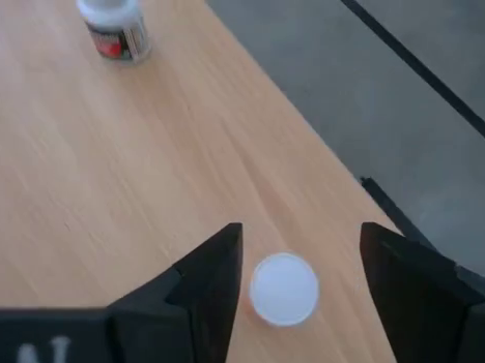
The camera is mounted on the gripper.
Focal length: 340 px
**Question:** Told to pick the object farther left in the photo, which should the robot choose: the small bottle at (112, 16) or the white cap at (285, 282)? Answer in JSON.
**Answer:** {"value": "the small bottle"}

**Question:** Suppose the camera faces due south. Is the small bottle at (112, 16) on the east or west side of the white cap at (285, 282)? Answer in JSON.
**Answer:** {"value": "east"}

**Question:** If the camera were focused on the white cap at (285, 282), would switching to the small bottle at (112, 16) mean focusing farther away? Answer in JSON.
**Answer:** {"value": "yes"}

**Question:** With one ping from a sonar on the camera, would it pick up the echo off the small bottle at (112, 16) after the one off the white cap at (285, 282)? Answer in JSON.
**Answer:** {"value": "yes"}

